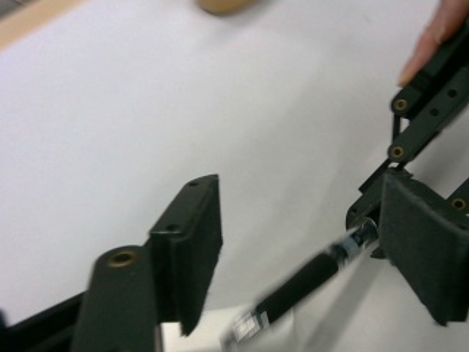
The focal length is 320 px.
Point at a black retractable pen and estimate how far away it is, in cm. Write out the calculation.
Pixel: (333, 260)
Edge pixels: (291, 277), (306, 295)
Size in pixels = √((306 - 291)² + (295 - 277)²) = 23 px
Real size ≈ 1.1 cm
Depth = focal length × real size / size in pixels = 320 × 1.1 / 23 = 15.3 cm
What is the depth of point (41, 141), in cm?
24.6
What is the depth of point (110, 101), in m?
0.265
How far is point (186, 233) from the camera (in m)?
0.073
